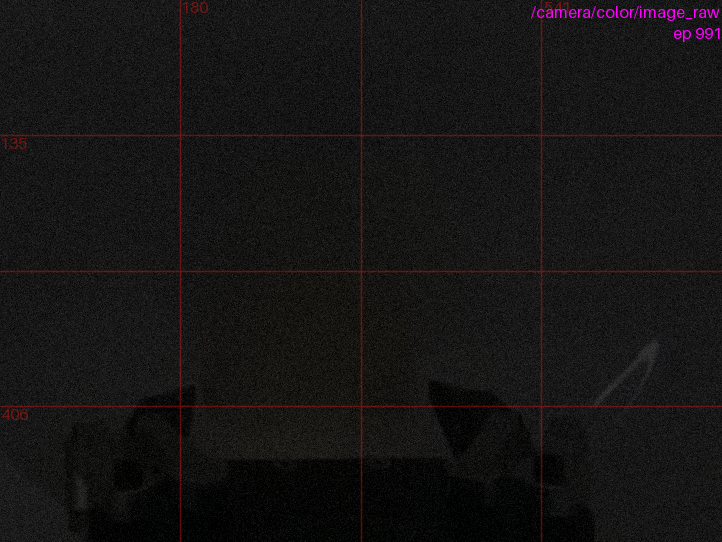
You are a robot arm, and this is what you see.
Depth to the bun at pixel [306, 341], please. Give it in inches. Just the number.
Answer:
9.6
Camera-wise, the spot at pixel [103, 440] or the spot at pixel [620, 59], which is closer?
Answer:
spot at pixel [103, 440]
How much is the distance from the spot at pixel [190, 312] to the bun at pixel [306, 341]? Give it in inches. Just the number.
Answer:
1.8
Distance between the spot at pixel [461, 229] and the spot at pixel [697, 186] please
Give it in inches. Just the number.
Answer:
4.3
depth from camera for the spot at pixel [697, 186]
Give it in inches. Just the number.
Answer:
11.4
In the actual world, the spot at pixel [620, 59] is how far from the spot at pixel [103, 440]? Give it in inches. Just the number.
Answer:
9.6
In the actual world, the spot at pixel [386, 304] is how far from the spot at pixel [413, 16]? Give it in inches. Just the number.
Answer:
4.4
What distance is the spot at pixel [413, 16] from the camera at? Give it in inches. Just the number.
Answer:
9.8
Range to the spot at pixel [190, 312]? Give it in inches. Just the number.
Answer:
9.1
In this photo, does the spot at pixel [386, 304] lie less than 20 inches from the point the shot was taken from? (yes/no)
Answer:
Yes
